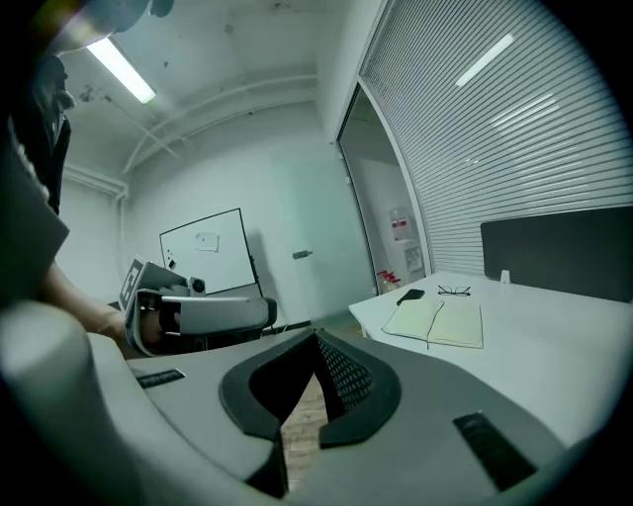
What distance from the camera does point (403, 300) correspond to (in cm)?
54.8

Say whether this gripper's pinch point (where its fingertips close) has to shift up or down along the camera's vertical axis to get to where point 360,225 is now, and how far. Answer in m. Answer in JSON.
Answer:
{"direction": "up", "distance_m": 0.350}

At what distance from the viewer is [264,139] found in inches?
71.67

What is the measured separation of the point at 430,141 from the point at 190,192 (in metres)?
2.731

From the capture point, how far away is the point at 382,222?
2007mm

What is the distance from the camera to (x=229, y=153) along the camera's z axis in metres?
1.771

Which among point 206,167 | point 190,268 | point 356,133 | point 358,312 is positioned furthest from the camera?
point 356,133

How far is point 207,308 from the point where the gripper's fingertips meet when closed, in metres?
0.074

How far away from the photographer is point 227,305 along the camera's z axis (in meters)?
0.090

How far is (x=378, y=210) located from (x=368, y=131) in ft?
4.601

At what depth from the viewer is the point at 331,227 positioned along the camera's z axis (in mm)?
1694

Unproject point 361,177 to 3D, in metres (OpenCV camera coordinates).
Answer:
(0.638, -1.064, 1.994)

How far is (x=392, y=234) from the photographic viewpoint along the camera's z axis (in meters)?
2.016

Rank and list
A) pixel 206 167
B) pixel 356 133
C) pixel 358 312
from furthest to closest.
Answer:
pixel 356 133 → pixel 206 167 → pixel 358 312

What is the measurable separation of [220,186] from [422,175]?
228.2cm

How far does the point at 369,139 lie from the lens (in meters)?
2.035

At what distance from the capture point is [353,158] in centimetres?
198.7

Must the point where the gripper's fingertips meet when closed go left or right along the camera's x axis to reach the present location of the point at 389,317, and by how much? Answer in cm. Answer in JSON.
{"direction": "right", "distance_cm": 26.7}

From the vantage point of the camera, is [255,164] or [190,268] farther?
[255,164]

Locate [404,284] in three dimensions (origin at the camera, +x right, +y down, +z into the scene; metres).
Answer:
(1.207, 0.469, 1.891)

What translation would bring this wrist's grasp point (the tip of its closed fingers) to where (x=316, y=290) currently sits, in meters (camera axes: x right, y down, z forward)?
(-0.010, 0.403, 1.581)

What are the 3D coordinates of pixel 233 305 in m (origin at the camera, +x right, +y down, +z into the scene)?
(-0.057, 0.038, 0.091)

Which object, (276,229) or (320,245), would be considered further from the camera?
(276,229)

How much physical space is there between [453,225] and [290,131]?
7.666 feet

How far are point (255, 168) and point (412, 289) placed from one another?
7.206ft

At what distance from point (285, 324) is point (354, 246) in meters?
1.376

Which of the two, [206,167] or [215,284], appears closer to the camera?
[215,284]
